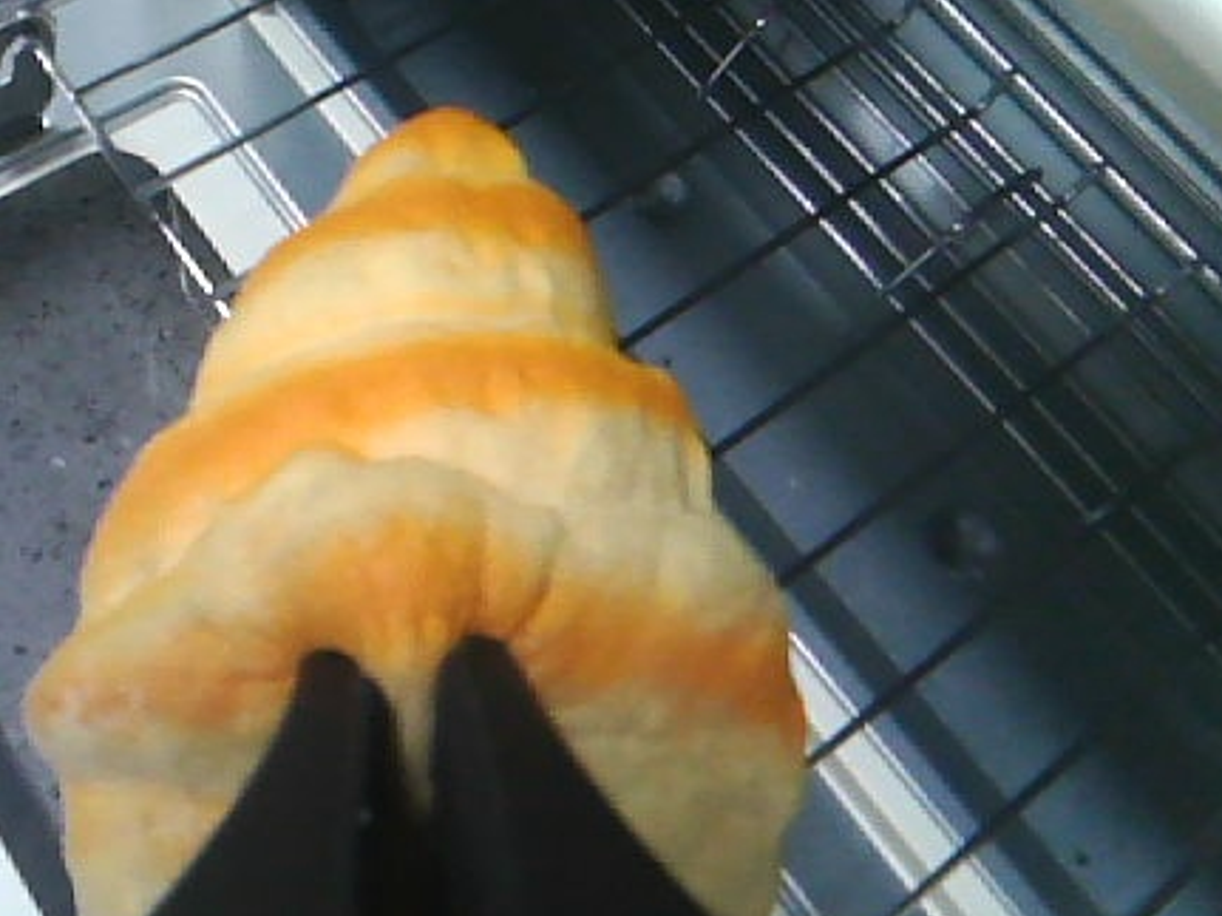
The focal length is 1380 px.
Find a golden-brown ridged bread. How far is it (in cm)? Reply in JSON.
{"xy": [421, 455], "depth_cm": 12.5}
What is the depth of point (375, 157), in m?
0.165
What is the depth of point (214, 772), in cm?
11.8
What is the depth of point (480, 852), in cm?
8.3
